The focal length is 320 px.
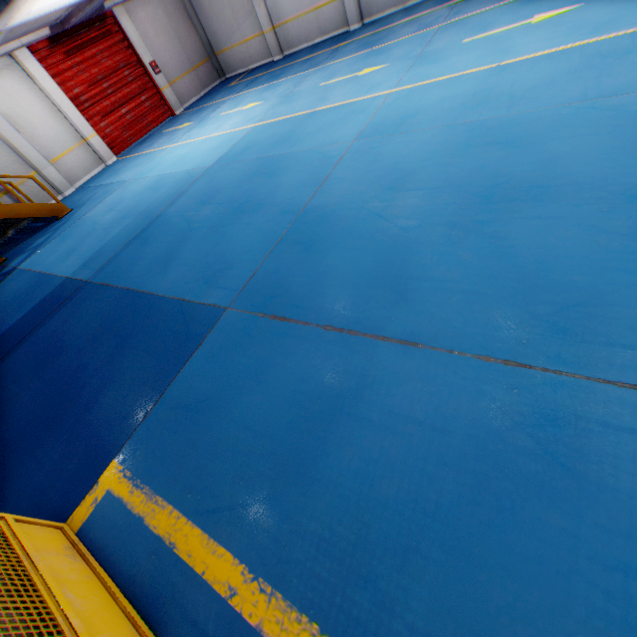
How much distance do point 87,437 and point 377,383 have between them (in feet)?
10.2

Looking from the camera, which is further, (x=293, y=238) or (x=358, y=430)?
(x=293, y=238)

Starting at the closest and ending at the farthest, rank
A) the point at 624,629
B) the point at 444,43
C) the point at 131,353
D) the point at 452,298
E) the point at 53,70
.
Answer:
the point at 624,629 → the point at 452,298 → the point at 131,353 → the point at 444,43 → the point at 53,70

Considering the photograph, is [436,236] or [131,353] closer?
[436,236]

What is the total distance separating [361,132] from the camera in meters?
5.86

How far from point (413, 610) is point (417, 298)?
2.20m

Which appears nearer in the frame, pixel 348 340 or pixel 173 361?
pixel 348 340

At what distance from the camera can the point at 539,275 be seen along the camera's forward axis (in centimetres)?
266

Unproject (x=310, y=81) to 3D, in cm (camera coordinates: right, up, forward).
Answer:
(-26, 731, 980)

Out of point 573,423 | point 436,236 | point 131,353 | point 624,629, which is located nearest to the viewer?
point 624,629

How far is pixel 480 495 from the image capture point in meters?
1.87

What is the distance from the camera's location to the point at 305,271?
383 cm

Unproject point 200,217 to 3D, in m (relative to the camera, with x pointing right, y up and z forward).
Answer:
(-2.24, 1.92, 6.04)

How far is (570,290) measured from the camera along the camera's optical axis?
248cm

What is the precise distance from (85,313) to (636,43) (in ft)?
29.8

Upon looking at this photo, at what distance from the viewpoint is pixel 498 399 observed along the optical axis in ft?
7.10

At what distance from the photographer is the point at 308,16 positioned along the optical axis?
1301 centimetres

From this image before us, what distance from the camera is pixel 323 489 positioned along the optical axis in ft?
7.21

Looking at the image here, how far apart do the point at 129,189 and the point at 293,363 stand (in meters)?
9.16

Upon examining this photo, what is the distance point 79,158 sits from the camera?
12.2 m

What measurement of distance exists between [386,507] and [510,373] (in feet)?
4.07

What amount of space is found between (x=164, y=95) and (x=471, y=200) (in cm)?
1637

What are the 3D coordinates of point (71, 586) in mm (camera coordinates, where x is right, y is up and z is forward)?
(-1593, -1727, 2051)
